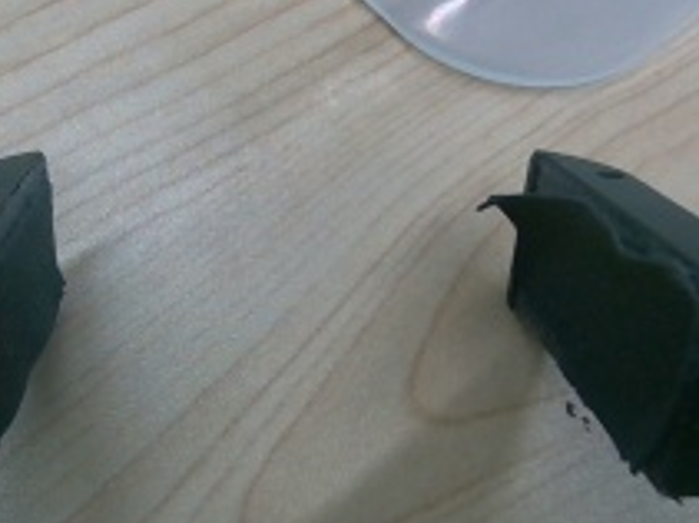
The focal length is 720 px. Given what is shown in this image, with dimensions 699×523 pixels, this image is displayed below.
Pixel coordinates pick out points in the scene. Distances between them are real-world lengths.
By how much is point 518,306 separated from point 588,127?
3.6 cm

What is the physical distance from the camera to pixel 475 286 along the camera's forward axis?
113 millimetres

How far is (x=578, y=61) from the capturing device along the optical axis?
13.2 cm

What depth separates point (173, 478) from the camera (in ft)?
0.312

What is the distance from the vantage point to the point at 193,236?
108mm

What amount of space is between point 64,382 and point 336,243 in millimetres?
45

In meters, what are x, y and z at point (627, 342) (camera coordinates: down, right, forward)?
(0.008, 0.028, 0.081)

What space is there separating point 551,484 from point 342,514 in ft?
0.095

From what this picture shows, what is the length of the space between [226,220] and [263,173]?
0.010 m

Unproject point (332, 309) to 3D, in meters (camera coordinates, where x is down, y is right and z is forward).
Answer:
(0.007, -0.003, 0.108)

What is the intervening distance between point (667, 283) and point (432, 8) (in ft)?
0.248

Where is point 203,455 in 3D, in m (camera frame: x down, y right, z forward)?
(0.026, -0.020, 0.097)

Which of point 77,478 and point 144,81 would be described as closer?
point 77,478

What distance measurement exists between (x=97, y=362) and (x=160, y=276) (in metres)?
0.016

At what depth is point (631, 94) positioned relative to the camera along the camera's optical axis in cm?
13.1

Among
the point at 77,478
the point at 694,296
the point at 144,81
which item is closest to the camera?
the point at 694,296

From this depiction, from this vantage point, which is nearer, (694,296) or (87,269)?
(694,296)

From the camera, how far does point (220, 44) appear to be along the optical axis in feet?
0.399

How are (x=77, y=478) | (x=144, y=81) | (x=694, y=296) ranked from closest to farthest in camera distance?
(x=694, y=296) < (x=77, y=478) < (x=144, y=81)

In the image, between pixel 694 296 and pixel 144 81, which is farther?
pixel 144 81

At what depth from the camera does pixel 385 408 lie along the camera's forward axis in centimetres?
10.4

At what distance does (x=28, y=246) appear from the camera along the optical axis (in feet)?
0.260

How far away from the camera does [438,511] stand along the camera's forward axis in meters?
0.100
